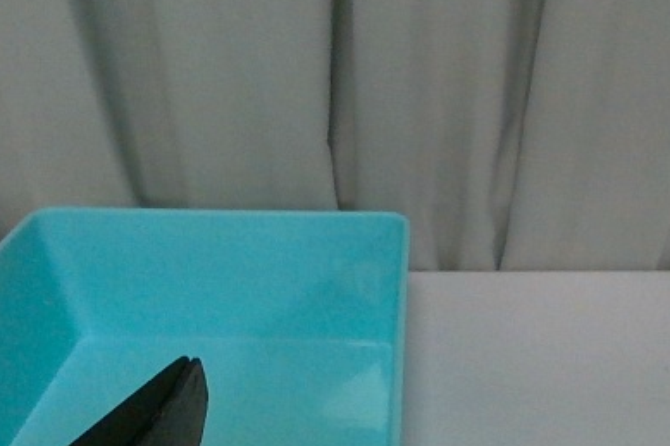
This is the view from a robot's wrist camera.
The left/right displacement of the turquoise bin at pixel (90, 298) relative to the tool tip is two hundred twenty-seven millimetres left.
In the gripper's forward direction, the gap from the tips to the turquoise bin at pixel (90, 298) measures three hundred one millimetres.
